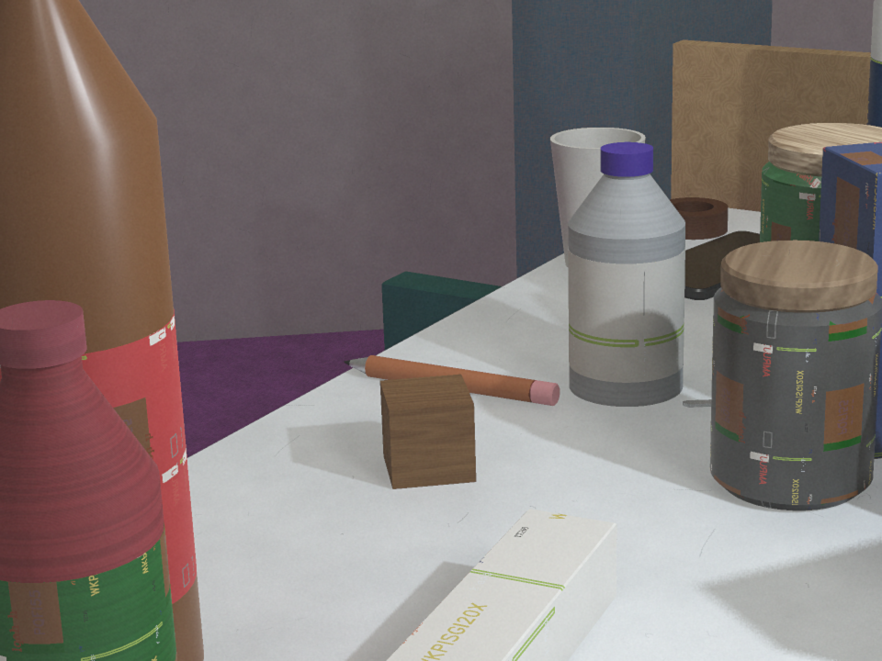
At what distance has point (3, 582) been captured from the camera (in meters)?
0.547

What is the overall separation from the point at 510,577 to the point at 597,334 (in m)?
0.290

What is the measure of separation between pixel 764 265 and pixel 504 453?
0.182 meters

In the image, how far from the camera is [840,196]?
35.10 inches

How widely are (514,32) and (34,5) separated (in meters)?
1.911

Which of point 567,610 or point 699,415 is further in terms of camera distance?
point 699,415

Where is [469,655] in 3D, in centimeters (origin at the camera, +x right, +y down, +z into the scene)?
(1.1, 12.4, 65.0)

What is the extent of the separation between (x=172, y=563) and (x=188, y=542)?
0.050 ft

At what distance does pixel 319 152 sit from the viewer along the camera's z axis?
11.860 ft

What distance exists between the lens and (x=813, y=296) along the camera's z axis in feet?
2.641

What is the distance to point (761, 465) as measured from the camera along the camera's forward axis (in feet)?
2.746

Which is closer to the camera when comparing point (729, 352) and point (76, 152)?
point (76, 152)

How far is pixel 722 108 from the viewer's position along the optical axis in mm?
1404

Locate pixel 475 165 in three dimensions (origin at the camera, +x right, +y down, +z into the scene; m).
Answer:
(0.074, -0.354, 3.658)

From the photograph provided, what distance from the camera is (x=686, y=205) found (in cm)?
133.2

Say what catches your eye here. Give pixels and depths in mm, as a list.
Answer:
- marker [471, 378]: 1002 mm
- jar [795, 374]: 815 mm

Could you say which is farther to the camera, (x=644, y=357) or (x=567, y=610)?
(x=644, y=357)

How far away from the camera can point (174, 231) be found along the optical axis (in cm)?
364.0
